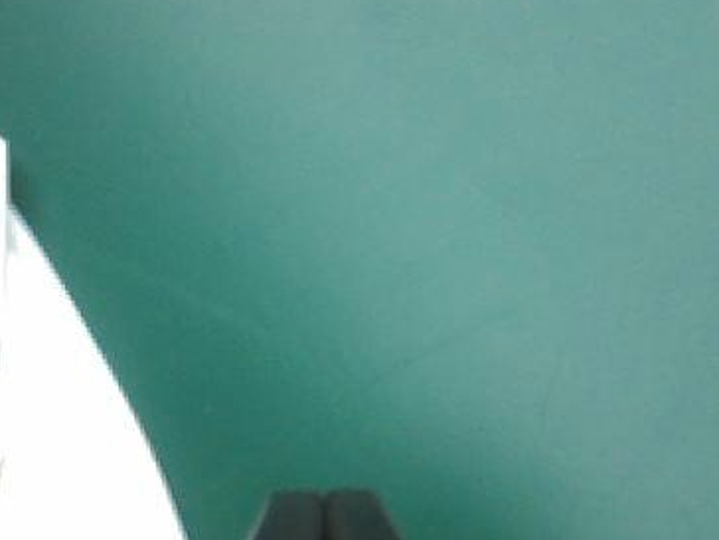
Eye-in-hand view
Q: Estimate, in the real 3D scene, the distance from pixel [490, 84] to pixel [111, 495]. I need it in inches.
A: 8.1
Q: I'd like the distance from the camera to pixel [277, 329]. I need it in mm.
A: 356
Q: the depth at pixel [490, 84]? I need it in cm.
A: 36.5
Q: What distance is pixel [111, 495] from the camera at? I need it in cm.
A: 35.0
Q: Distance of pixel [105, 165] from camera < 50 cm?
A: Yep.
